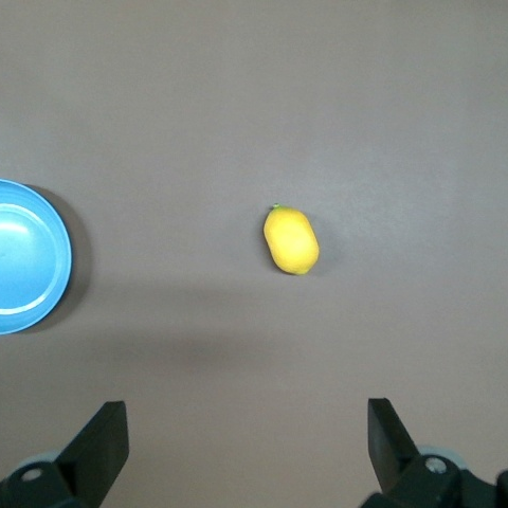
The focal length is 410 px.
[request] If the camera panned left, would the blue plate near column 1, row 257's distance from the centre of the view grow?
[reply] No.
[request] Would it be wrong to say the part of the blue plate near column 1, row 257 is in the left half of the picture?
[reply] No.
